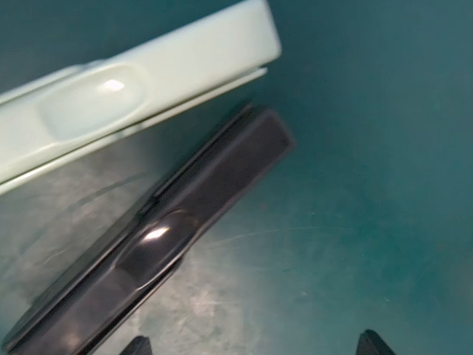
**Of the two ends of the x-interval covering the black pliers at pixel (156, 241) and the pale green pliers at pixel (67, 110), which, right or left, is set by the pale green pliers at pixel (67, 110)?**
Left

**If I tell the robot to shift its gripper rightward in the camera frame, will that help it reach the pale green pliers at pixel (67, 110)?**
No

